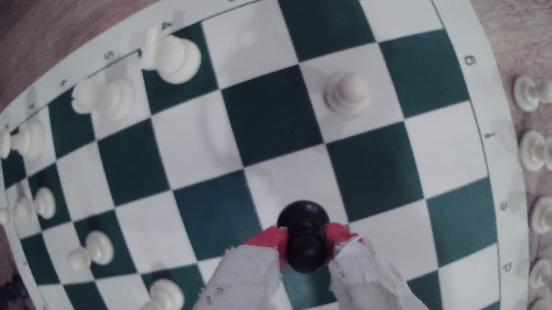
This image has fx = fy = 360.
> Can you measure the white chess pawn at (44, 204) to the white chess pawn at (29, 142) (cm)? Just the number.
3.9
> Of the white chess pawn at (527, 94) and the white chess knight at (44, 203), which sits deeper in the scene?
white chess knight
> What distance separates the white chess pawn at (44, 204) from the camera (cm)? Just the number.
16.0
